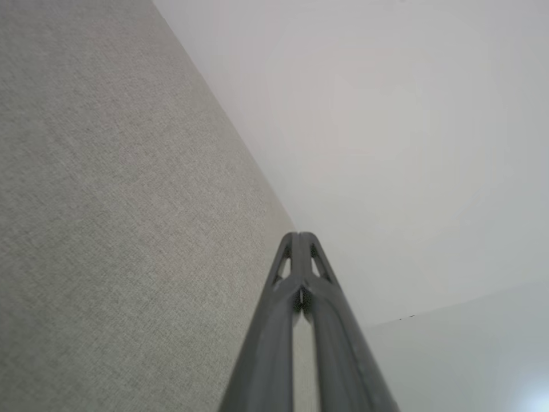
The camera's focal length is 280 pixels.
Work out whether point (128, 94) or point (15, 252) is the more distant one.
point (128, 94)
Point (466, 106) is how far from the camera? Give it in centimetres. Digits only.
50.1
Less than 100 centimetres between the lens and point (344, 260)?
yes
